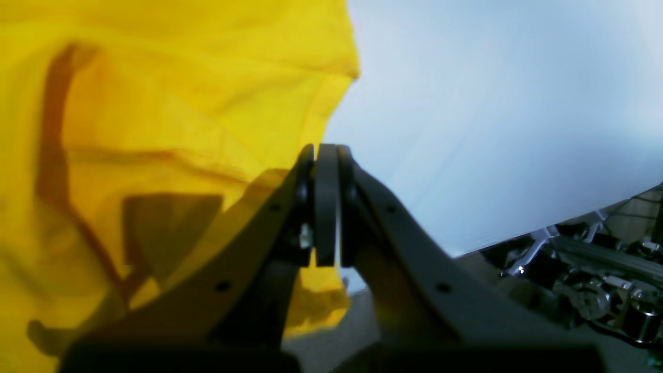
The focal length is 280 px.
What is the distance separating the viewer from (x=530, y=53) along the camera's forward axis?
25.5 cm

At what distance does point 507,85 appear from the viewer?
0.249 meters

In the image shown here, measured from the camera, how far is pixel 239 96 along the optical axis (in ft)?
0.502

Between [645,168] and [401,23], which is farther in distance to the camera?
[645,168]

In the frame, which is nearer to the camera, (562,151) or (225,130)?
(225,130)

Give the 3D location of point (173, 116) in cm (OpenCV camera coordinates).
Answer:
(-8.1, -3.6, 14.4)

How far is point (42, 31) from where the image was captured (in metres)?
0.108

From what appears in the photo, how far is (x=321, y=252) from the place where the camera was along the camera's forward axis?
0.317 ft

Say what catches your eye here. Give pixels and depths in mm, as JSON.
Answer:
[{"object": "T-shirt", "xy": [156, 103], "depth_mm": 140}]

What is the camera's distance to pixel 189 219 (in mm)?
162

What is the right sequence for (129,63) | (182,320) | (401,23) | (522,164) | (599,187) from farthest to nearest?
(599,187) → (522,164) → (401,23) → (129,63) → (182,320)

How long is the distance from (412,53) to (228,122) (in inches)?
5.07

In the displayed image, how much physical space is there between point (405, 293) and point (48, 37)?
160 millimetres

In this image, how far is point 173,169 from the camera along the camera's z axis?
0.498 ft

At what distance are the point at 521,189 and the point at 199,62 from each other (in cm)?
32.2

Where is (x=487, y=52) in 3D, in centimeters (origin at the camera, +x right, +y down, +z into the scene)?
(12.4, -10.8, 22.6)

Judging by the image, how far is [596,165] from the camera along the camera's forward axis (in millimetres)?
392

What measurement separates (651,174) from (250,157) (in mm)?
775
